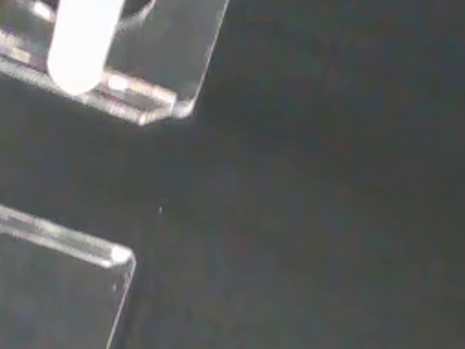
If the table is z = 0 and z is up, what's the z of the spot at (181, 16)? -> roughly 18.6 cm
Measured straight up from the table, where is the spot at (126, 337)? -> roughly 0.0 cm
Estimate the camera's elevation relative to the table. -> roughly 41.2 cm
